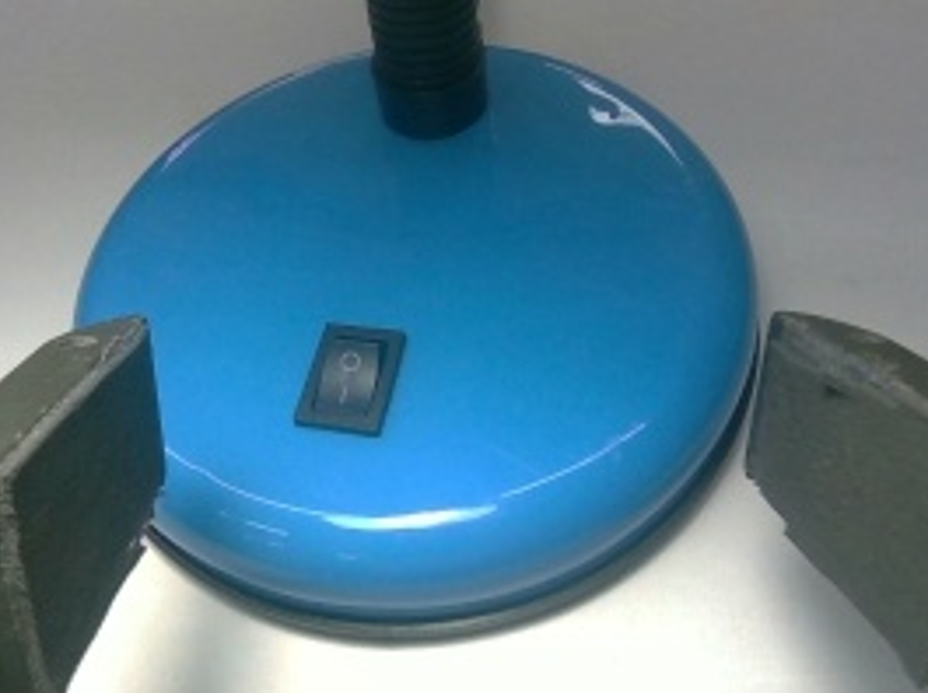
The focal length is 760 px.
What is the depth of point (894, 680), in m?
0.120
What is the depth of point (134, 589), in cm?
14.4
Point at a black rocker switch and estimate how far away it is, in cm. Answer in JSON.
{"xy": [351, 376], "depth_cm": 13.5}
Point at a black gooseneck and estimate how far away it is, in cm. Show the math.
Pixel: (418, 33)
Edges: (372, 42), (480, 39)
Size in pixels = √((480 - 372)² + (42 - 39)²) = 108 px
Physical size ≈ 2.3 cm
Distance = focal length · physical size / size in pixels = 760 · 2.3 / 108 = 16.2 cm
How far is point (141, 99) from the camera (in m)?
0.232
